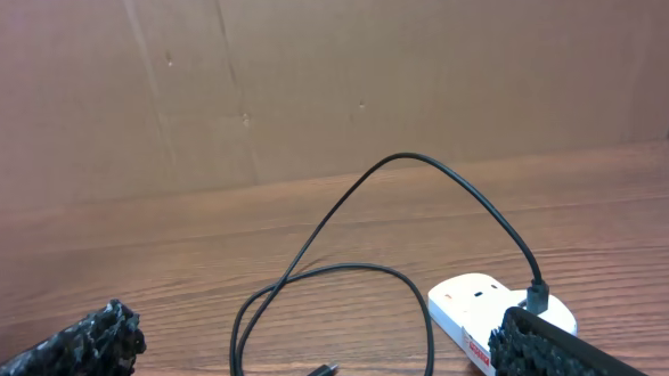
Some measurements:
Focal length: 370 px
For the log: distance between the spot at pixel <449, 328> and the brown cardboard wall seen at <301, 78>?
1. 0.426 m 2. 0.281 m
1
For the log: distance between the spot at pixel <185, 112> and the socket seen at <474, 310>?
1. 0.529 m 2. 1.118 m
1
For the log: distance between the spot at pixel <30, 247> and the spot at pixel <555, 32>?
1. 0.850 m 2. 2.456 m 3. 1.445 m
1
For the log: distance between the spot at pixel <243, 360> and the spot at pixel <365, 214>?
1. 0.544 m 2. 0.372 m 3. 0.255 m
3
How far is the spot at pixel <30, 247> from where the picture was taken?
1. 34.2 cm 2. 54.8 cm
2
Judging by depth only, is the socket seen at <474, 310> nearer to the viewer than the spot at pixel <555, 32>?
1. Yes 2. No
1
